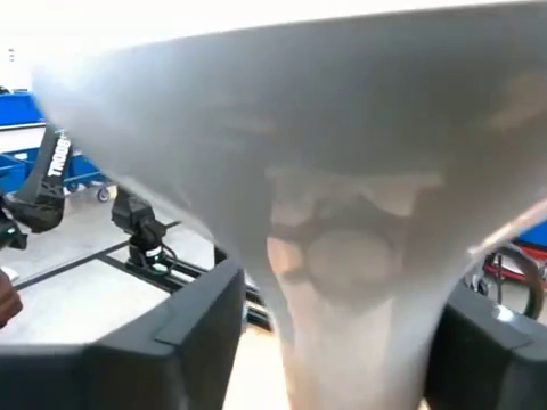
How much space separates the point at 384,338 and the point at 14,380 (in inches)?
2.09

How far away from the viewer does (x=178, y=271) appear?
72.5 cm

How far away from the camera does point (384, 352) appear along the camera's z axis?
6.6cm

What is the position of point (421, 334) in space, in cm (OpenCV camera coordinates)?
(2.7, 2.4, 6.6)

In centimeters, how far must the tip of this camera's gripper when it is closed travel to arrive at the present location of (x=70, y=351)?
8.1

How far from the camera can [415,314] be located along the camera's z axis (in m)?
0.06

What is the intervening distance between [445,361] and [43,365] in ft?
0.24

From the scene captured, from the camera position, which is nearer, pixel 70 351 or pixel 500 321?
pixel 70 351

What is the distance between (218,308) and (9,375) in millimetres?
43

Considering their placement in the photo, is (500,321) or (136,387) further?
(500,321)

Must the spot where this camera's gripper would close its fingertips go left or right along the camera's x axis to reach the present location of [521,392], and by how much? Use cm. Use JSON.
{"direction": "right", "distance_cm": 2.4}

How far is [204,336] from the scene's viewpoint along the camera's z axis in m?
0.07

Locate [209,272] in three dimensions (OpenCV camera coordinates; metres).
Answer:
(-0.016, 0.017, 0.093)

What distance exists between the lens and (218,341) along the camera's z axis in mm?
76

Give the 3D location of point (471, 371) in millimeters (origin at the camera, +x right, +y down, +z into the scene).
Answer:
(37, 31, 67)

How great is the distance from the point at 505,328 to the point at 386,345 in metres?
0.02

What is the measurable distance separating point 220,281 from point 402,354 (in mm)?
42

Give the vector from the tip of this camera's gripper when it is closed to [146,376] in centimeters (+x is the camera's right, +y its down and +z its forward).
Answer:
(-3.0, 0.3, -6.2)

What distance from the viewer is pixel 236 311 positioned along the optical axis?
9.0cm

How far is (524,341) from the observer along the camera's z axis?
0.192 ft

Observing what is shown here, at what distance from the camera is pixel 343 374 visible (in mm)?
69

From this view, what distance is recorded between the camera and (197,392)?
65 millimetres

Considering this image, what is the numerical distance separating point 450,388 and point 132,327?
0.06 meters
